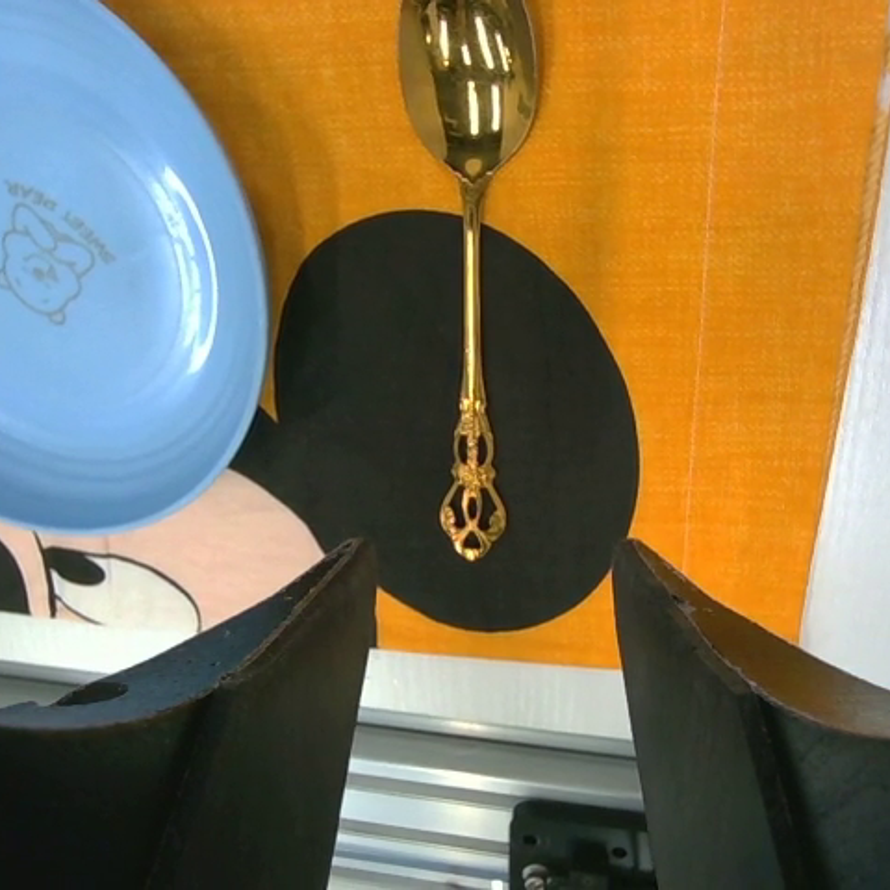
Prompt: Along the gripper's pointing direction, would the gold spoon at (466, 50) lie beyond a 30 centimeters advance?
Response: no

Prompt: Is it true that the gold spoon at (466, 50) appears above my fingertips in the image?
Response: yes

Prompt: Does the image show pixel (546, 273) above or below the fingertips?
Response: above

